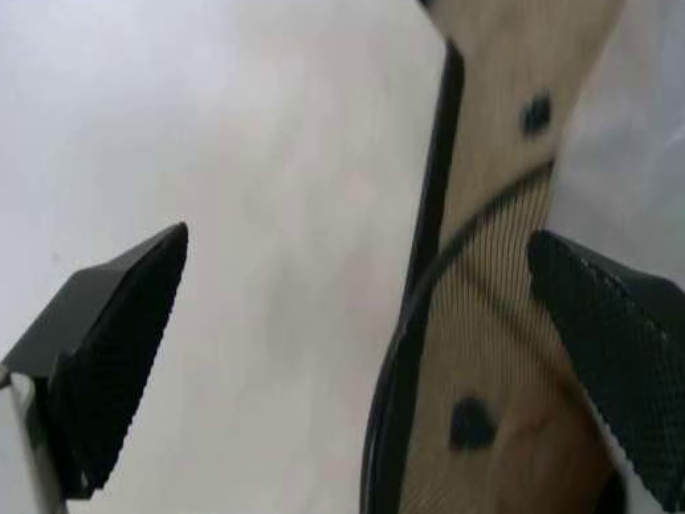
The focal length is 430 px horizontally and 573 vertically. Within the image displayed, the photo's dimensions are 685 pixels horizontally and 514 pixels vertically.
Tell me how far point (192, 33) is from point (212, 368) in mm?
257

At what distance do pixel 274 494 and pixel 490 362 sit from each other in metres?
0.280

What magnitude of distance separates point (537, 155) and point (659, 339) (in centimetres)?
56.3

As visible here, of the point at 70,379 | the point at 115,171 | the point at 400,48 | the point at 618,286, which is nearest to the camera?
the point at 70,379

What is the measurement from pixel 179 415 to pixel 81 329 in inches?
13.10

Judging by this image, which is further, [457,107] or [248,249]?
[457,107]

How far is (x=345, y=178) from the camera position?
559 millimetres

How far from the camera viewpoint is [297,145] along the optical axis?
20.09 inches

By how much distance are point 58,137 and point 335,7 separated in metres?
0.383

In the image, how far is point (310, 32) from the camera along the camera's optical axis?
54.7 cm

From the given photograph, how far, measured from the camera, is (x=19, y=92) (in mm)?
320

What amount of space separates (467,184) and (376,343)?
0.248 m

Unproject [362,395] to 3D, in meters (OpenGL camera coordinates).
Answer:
(0.024, -0.128, -0.536)

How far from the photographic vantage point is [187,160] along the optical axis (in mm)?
411

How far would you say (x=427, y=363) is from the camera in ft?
1.967

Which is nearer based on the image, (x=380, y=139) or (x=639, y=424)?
(x=639, y=424)

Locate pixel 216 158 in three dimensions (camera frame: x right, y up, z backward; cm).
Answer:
(-13.0, 7.6, -43.3)

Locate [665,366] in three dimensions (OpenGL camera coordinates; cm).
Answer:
(5.8, -1.5, -8.0)

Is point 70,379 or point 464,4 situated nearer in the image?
point 70,379

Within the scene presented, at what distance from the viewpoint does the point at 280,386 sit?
1.498 ft

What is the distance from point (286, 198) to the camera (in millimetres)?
490

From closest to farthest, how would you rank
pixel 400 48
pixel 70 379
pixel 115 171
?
pixel 70 379
pixel 115 171
pixel 400 48

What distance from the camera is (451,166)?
2.345 ft
